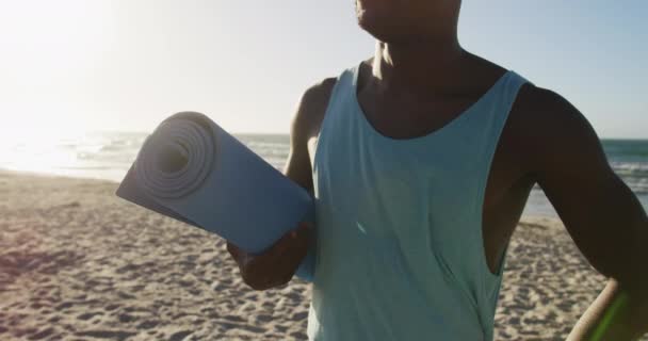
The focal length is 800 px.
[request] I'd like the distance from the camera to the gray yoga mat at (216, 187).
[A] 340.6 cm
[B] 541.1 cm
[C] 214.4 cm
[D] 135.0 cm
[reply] [D] 135.0 cm
